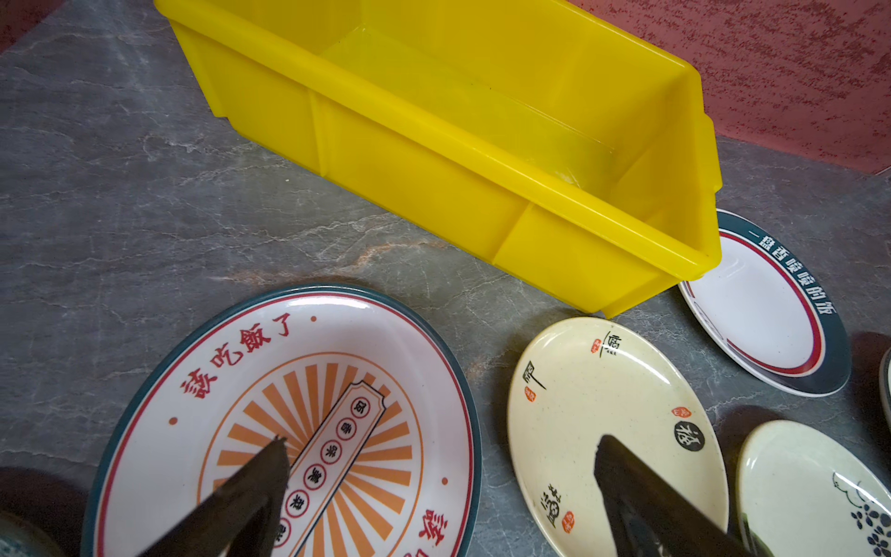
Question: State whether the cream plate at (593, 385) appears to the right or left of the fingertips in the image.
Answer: right

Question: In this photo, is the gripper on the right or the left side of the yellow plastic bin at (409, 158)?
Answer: right

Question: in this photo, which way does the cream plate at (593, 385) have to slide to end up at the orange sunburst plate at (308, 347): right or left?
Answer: left

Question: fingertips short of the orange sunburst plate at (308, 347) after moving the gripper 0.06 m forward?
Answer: yes

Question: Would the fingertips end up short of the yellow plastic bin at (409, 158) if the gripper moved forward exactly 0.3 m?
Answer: no

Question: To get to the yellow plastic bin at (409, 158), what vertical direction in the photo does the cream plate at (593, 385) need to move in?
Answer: up

